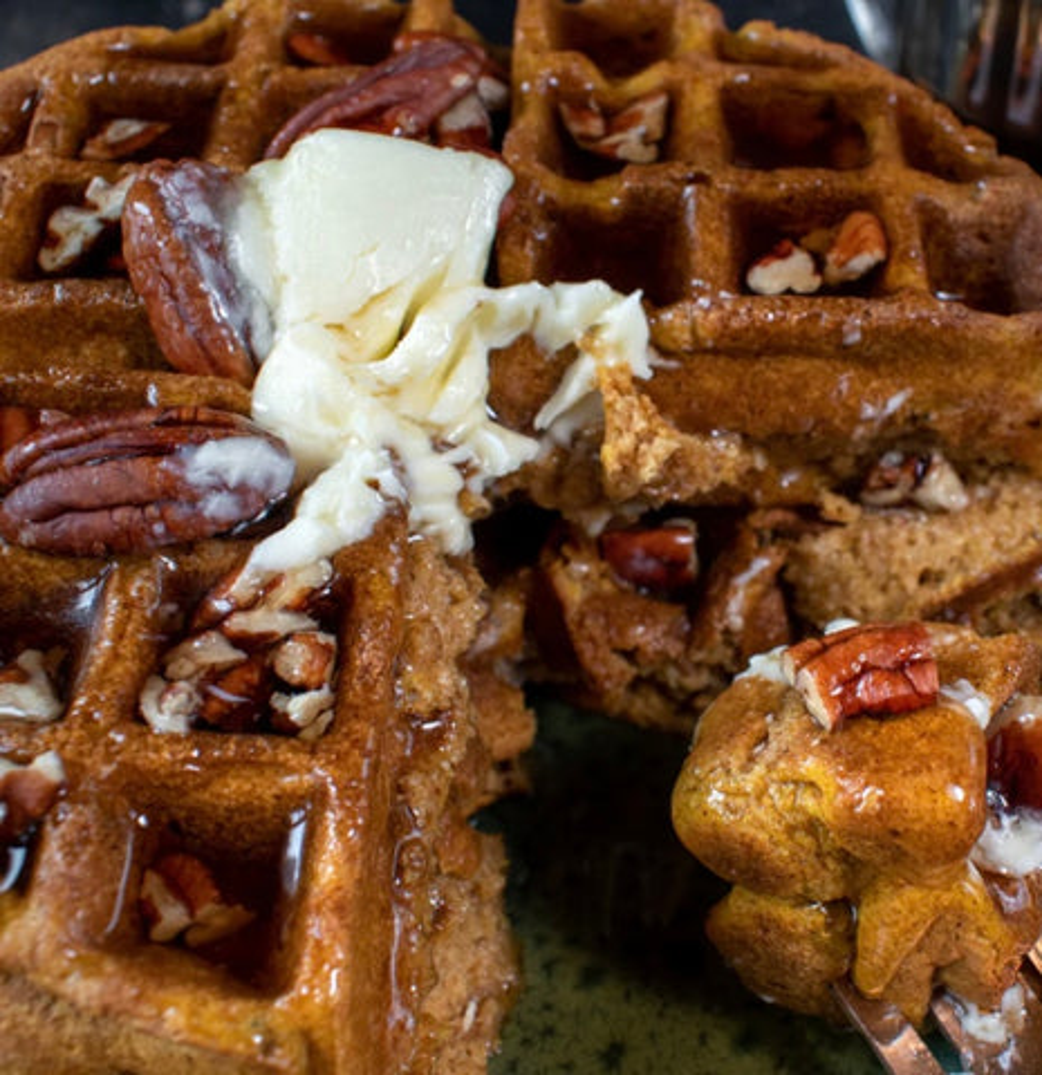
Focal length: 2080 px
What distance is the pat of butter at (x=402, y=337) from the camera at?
230 millimetres
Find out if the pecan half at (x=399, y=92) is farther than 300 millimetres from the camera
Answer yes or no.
no
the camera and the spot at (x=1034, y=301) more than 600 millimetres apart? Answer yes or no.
no
